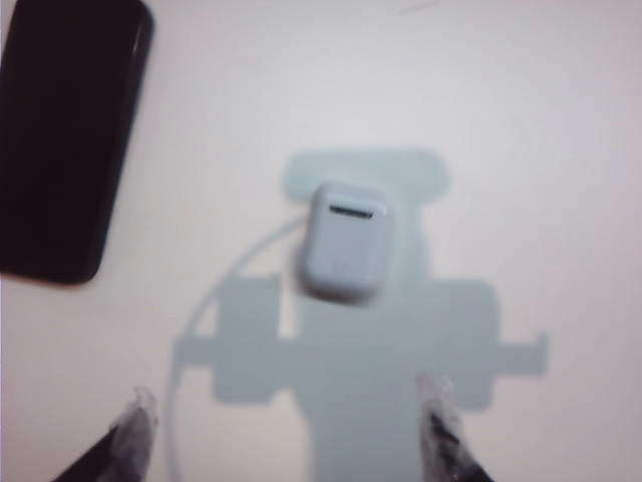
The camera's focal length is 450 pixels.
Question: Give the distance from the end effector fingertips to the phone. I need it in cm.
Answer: 23.0cm

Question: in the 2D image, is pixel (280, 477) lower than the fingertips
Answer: yes

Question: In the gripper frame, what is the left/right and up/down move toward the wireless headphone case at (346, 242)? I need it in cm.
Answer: right by 1.6cm, down by 3.8cm

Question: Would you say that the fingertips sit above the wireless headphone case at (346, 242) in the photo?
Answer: no

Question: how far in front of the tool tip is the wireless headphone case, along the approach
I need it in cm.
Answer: 13.0cm

